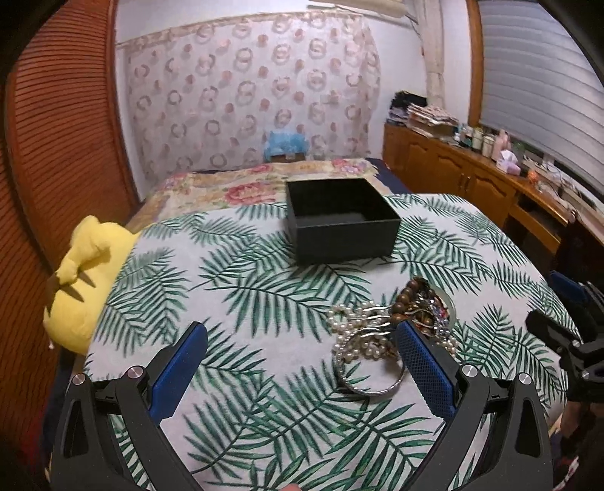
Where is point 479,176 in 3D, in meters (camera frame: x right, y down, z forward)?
(1.089, -0.494, 1.049)

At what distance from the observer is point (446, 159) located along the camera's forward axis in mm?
1297

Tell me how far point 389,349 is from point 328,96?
2171 millimetres

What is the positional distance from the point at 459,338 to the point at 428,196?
0.341 meters

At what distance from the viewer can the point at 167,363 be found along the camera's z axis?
2.77 inches

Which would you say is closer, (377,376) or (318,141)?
(377,376)

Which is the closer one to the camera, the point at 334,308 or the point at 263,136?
the point at 334,308

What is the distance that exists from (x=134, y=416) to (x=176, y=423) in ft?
0.481

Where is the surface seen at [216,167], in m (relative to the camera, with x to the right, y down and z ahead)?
(-0.801, -0.840, 1.958)

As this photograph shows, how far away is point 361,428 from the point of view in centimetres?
14.2

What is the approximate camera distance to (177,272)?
0.906ft

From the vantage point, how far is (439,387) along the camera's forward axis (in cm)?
6.2

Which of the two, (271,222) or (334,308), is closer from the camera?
(334,308)

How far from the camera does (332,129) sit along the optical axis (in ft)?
6.299

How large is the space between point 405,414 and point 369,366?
57 mm

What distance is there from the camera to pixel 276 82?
62.53 inches

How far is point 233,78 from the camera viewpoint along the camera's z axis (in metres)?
1.478
